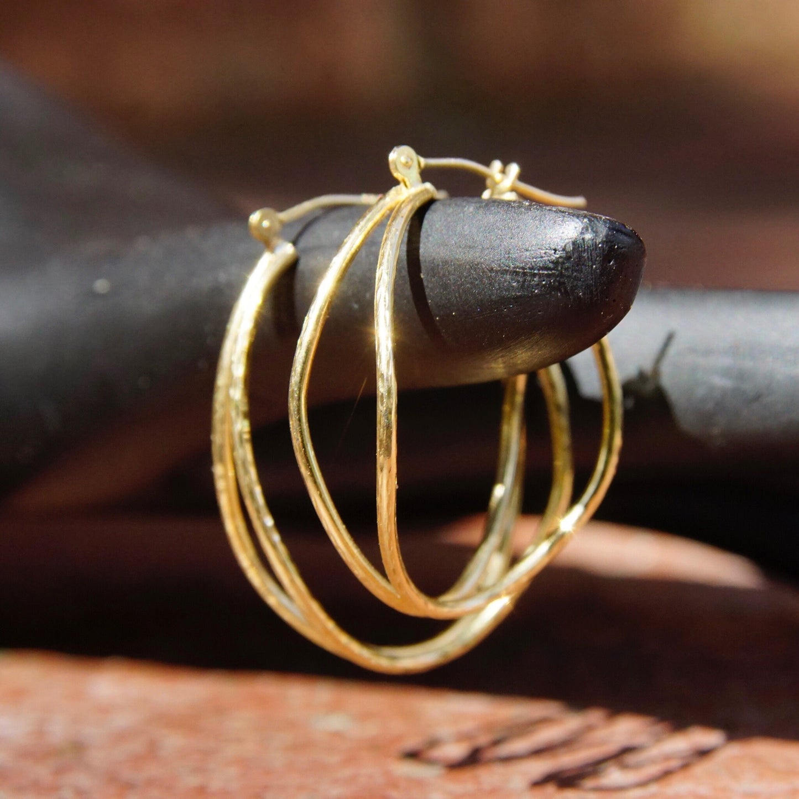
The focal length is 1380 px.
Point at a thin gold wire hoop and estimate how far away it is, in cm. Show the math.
Position in the image: (256, 506)
Edge pixels: (252, 227), (452, 654)
Size in the image = sqrt((452 - 252)^2 + (654 - 227)^2) = 472 px
Actual size: about 3.0 cm
Depth = focal length * actual size / size in the image = 1380 * 3.0 / 472 = 8.8 cm
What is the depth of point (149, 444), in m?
0.099
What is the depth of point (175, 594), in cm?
11.4
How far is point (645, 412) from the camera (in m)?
0.095
